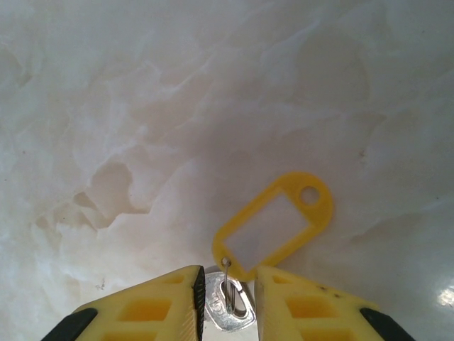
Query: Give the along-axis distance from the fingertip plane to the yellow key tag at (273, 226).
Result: 12 millimetres
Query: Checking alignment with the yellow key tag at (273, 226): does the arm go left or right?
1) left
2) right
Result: 2
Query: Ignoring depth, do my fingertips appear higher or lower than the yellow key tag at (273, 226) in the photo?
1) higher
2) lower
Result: 2
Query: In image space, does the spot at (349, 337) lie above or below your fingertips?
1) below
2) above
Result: 1
